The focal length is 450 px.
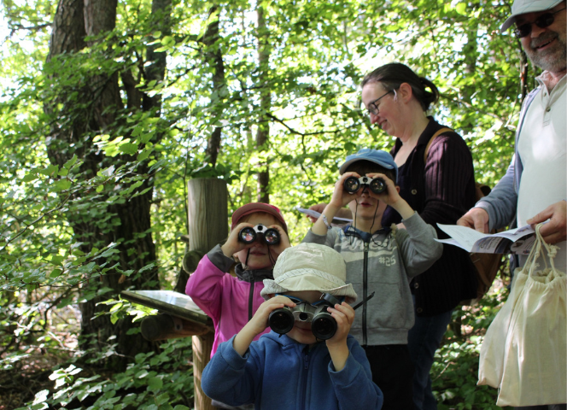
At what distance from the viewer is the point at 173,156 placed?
11.6 feet

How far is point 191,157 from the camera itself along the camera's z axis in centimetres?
363

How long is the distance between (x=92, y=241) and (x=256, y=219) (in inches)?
109

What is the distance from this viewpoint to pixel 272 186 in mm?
6586

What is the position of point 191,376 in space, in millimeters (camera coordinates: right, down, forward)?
(-669, 1248, 3258)

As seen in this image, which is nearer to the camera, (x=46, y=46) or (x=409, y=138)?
(x=409, y=138)

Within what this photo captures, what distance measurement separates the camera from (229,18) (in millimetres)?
5652

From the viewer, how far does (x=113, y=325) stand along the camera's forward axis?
15.0 feet

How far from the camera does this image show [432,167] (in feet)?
7.19

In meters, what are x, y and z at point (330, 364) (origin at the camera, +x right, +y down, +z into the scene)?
(0.15, 0.50, 1.41)

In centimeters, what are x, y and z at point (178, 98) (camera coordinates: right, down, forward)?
(-88, -89, 375)

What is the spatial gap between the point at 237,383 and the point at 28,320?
12.6ft

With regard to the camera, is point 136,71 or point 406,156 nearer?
point 406,156

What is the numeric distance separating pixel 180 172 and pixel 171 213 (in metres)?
1.69

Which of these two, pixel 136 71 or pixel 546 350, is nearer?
pixel 546 350

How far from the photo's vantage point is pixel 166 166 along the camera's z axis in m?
2.78

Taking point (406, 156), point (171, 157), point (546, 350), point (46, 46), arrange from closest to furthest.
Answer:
point (546, 350) → point (406, 156) → point (171, 157) → point (46, 46)

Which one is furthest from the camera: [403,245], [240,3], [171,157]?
[240,3]

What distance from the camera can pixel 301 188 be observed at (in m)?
5.29

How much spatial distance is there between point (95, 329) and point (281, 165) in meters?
3.48

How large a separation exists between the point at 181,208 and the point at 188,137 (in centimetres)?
205

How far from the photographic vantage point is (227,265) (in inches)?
81.7

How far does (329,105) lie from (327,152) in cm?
61
